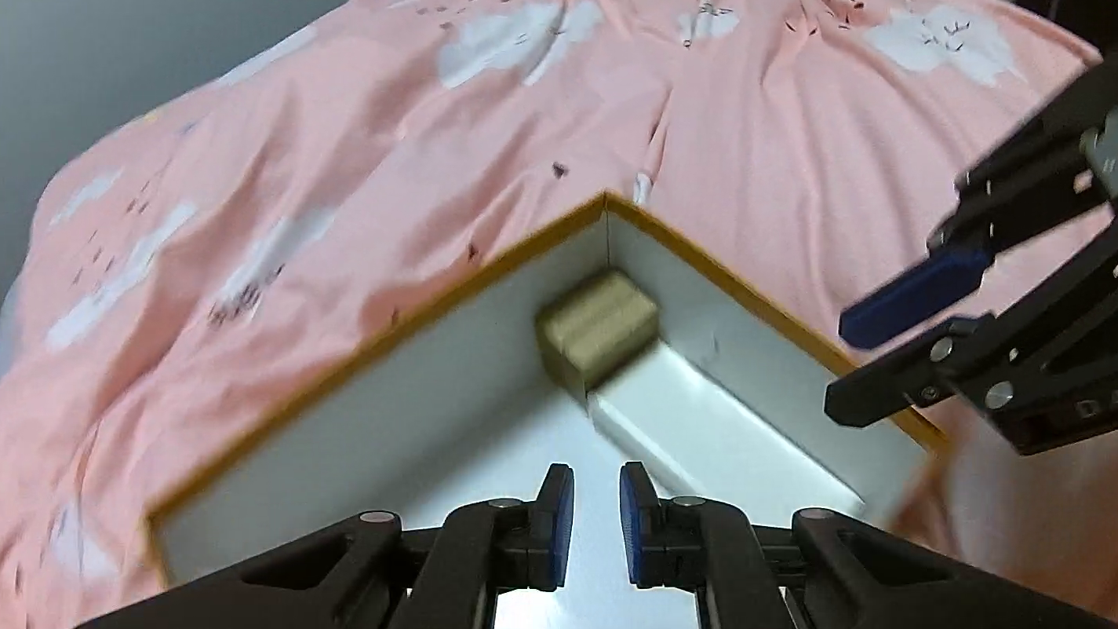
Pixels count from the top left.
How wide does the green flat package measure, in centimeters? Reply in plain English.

I can't find the green flat package in this picture.

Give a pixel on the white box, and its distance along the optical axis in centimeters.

x=719, y=433, 31.7 cm

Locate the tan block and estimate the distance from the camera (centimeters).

x=595, y=327, 32.8 cm

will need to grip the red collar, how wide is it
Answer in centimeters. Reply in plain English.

No red collar in view, so I can't say.

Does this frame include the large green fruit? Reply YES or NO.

NO.

